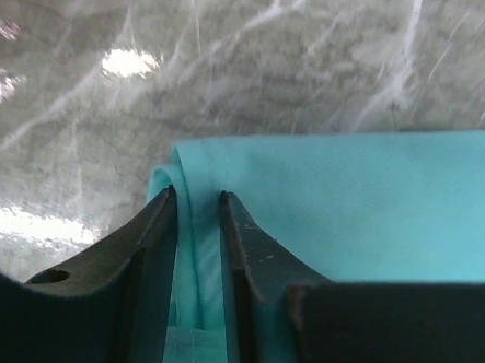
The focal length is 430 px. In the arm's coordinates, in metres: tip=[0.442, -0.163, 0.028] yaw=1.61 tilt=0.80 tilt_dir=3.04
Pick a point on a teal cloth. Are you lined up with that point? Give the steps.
Teal cloth: pixel (439, 206)
Spot straight below the gripper: (197, 198)
Gap right in the picture ≈ 0.093 m
Gap up in the picture ≈ -0.005 m
Picture right, in the arm's axes = (cos(yaw), sin(yaw)) = (cos(1.61), sin(1.61)) = (-0.039, 0.999)
Picture up, in the arm's axes = (-sin(yaw), cos(yaw)) = (-0.999, -0.039)
Move = gap right × picture right + gap up × picture up = 0.093 × (-0.039, 0.999) + (-0.005) × (-0.999, -0.039) = (0.001, 0.093) m
New position = tip + move = (0.442, -0.163) + (0.001, 0.093) = (0.443, -0.070) m
Distance to move = √(0.001² + 0.093²) = 0.093 m
Lined up (within 0.02 m)? 0.093 ≥ 0.02, so no
